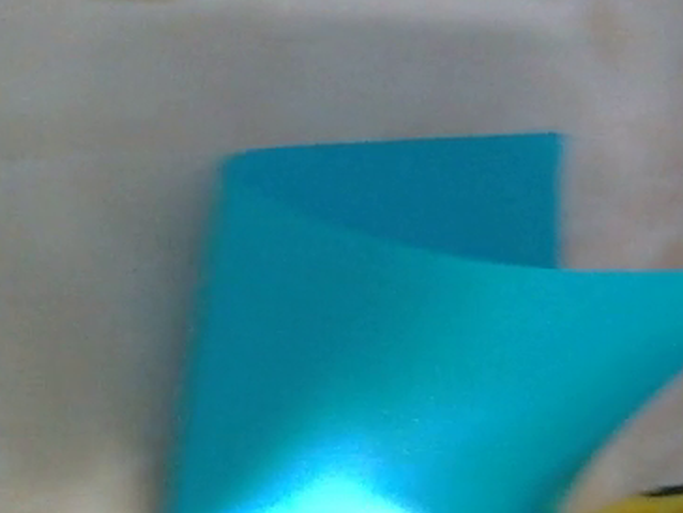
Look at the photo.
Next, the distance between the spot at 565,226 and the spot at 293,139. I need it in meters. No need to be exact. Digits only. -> 0.07
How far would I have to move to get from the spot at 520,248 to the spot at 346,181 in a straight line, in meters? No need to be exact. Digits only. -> 0.05
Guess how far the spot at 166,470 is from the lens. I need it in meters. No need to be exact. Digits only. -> 0.11
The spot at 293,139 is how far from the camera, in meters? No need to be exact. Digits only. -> 0.12
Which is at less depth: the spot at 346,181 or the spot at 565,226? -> spot at 346,181
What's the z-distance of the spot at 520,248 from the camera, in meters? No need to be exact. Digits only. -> 0.15
